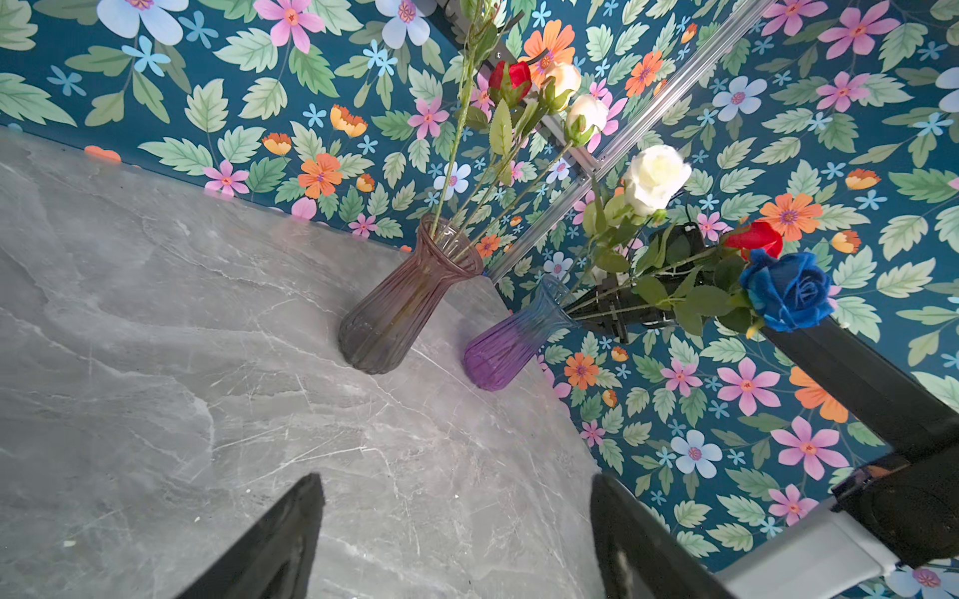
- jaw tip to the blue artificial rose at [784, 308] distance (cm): 44.8
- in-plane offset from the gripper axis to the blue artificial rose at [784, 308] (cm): 35.4 to the right / 8.4 down
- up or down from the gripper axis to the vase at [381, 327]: down
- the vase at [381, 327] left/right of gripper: left
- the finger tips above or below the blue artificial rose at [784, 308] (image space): below
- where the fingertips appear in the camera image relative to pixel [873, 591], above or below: above
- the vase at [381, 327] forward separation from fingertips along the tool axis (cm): 31.9
